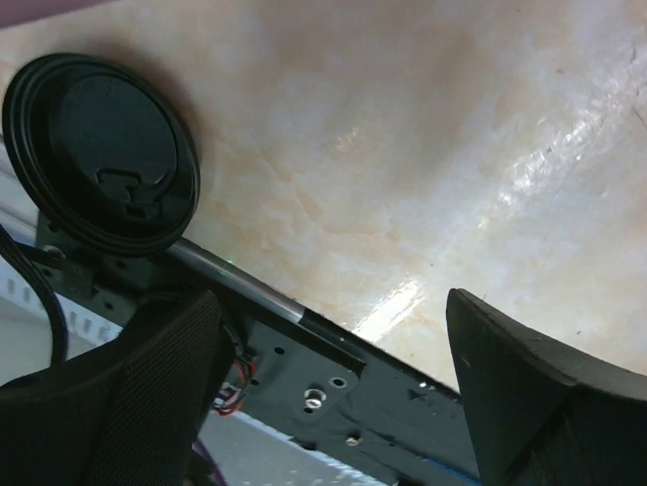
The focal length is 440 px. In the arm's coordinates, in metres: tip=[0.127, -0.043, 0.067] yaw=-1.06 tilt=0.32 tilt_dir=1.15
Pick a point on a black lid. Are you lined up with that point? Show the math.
Black lid: at (96, 137)
Spot straight below the gripper: (357, 210)
Gap right in the image ~ -0.120 m
Gap up in the image ~ 0.027 m
Image right, in the arm's axes = (cos(yaw), sin(yaw)) = (cos(-1.06), sin(-1.06)) = (0.489, -0.872)
Image up, in the arm's axes = (-sin(yaw), cos(yaw)) = (0.872, 0.489)
Move = gap right * image right + gap up * image up = -0.120 * (0.489, -0.872) + 0.027 * (0.872, 0.489) = (-0.035, 0.118) m
Goal = tip + move = (0.127, -0.043) + (-0.035, 0.118) = (0.092, 0.075) m
Distance to move = sqrt((-0.035)**2 + 0.118**2) = 0.123 m
Lined up (within 0.02 m)? 0.123 >= 0.02, so no
